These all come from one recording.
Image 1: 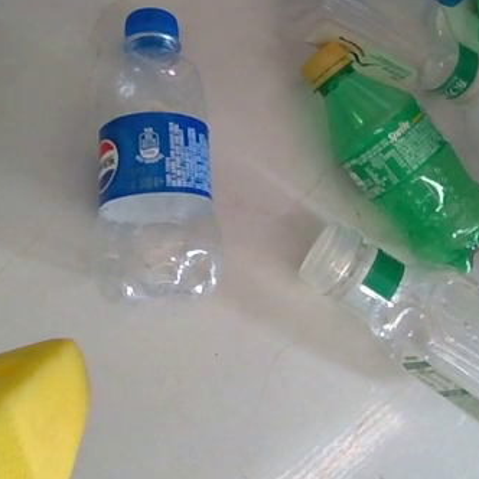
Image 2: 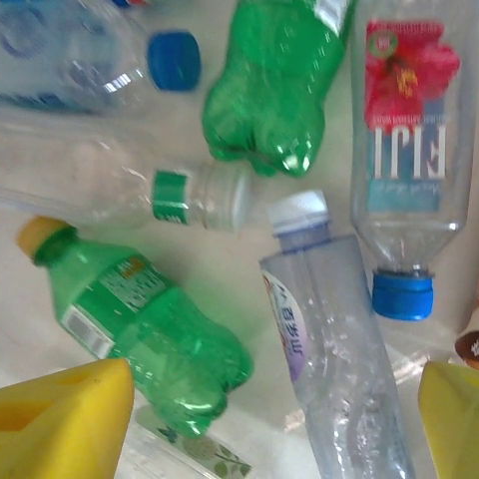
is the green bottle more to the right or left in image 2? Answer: left
